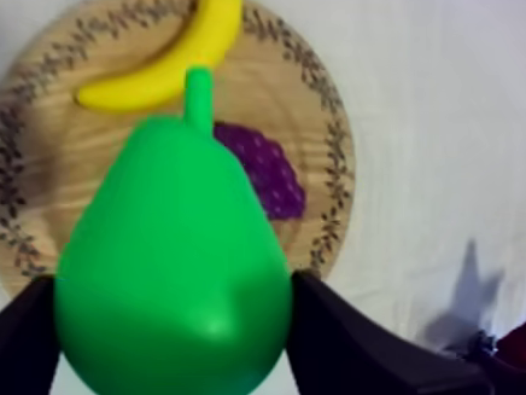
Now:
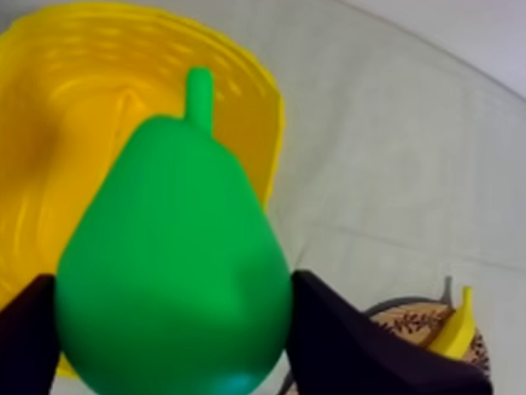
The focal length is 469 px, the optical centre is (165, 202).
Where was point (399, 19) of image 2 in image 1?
out of view
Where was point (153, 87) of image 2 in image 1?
out of view
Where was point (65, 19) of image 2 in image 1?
out of view
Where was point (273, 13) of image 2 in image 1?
out of view
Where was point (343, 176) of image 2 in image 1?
out of view
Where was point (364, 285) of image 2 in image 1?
[35, 15]
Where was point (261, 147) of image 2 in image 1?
out of view
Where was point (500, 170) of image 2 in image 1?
out of view
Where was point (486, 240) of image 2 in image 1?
out of view
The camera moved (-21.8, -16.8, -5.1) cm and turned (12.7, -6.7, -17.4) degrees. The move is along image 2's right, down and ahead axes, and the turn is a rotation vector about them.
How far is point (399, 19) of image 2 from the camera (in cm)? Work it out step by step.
Same point in image 1: out of view, so can't triangulate
Estimated depth ≈ 40.5 cm
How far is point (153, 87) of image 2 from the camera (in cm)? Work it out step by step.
Same point in image 1: out of view, so can't triangulate
Estimated depth ≈ 36.9 cm
